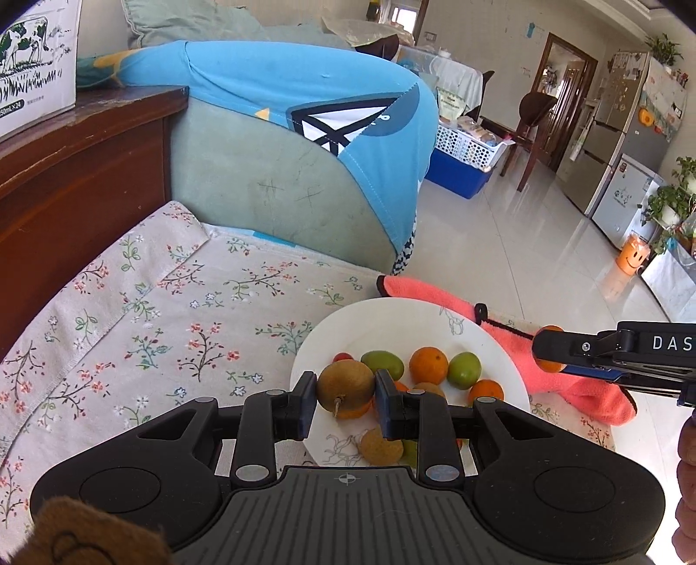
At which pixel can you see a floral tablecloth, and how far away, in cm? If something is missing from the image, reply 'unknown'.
(144, 313), 26.9 centimeters

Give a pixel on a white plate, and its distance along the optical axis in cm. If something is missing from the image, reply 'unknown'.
(383, 317), 31.1 centimeters

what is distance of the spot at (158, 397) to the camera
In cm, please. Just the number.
21.1

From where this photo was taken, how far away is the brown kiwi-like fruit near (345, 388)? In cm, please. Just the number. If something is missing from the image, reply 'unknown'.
14.0

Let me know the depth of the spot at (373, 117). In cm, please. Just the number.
29.5

